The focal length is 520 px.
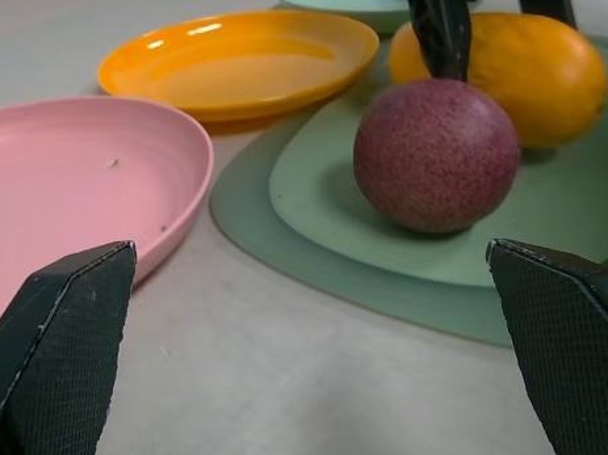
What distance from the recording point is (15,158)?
0.283m

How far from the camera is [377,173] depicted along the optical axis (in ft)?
0.637

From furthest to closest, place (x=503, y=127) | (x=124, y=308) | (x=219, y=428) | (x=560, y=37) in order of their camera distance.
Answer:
(x=560, y=37) → (x=503, y=127) → (x=219, y=428) → (x=124, y=308)

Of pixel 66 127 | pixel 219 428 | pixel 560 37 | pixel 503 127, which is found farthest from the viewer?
pixel 66 127

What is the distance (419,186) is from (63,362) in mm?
141

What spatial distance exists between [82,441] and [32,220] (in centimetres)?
19.0

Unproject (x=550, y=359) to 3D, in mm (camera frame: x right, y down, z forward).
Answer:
(38, 21, 83)

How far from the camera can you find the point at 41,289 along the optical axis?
0.236 feet

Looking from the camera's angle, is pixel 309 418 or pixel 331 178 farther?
pixel 331 178

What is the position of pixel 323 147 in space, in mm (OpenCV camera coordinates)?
(10, -42, 272)

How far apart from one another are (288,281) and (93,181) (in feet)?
0.412

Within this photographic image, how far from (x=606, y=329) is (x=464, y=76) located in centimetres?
18.2

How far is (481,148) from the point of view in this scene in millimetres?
178

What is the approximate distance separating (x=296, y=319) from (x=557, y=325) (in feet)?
0.368

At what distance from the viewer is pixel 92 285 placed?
7.9cm

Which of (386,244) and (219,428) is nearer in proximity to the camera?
(219,428)

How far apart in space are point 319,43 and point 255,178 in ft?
0.598

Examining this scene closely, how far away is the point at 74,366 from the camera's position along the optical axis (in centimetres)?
7.1

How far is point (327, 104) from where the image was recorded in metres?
0.313

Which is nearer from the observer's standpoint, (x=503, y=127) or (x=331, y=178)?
(x=503, y=127)

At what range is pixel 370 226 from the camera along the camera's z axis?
21.6cm

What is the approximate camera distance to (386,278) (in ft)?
0.634

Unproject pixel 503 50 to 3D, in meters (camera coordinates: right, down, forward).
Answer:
(0.092, -0.082, 0.243)
